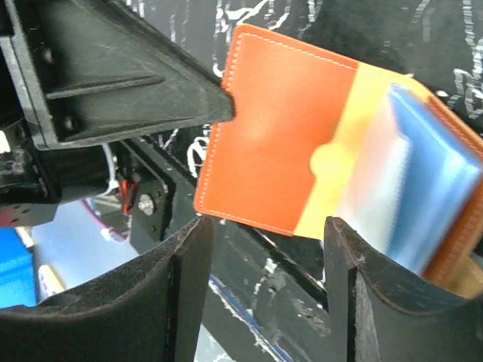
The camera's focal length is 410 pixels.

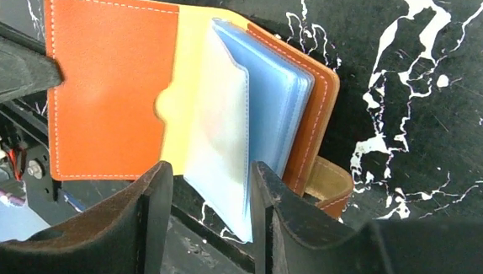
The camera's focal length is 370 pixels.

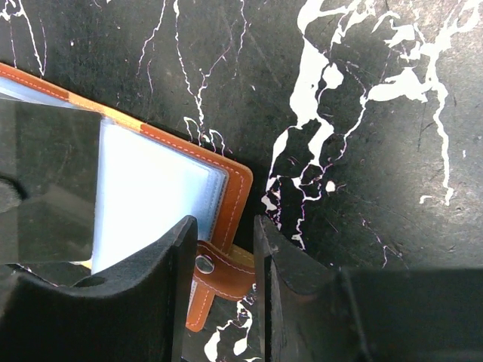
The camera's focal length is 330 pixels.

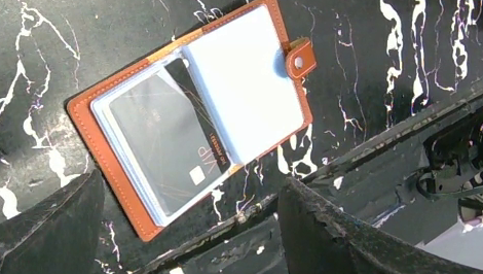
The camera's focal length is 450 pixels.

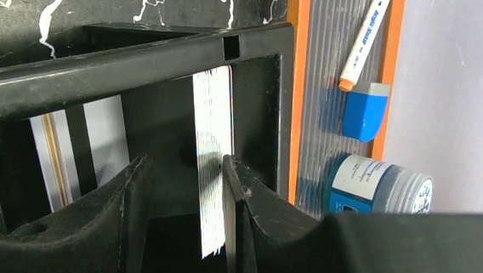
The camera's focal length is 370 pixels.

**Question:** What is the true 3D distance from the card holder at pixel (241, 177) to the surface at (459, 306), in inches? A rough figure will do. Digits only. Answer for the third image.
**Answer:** 4

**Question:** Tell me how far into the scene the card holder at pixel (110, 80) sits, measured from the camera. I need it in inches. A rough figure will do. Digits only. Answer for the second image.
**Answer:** 7

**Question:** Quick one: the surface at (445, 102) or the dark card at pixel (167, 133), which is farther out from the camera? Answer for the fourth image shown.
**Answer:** surface at (445, 102)

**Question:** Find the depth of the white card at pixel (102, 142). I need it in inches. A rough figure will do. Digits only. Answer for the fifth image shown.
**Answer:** 6

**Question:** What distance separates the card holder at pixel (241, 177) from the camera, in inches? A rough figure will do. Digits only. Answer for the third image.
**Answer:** 6

